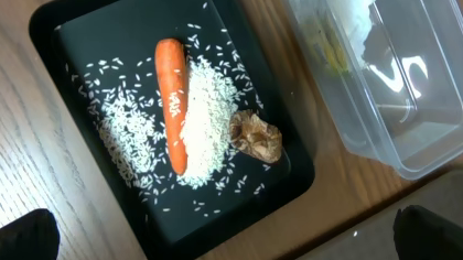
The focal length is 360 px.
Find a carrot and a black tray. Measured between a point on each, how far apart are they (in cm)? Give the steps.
Carrot: pixel (171, 110), depth ≈ 35.5 cm
Black tray: pixel (50, 23), depth ≈ 34.3 cm
Difference in the image plane ≈ 14.3 cm
Depth difference = 35.5 - 34.3 = 1.2 cm
Distance = sqrt(difference in the image plane^2 + depth difference^2) = sqrt(14.3^2 + 1.2^2) = 14.4 cm
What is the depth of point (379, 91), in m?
0.439
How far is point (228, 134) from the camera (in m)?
0.384
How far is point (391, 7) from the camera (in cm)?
42.4
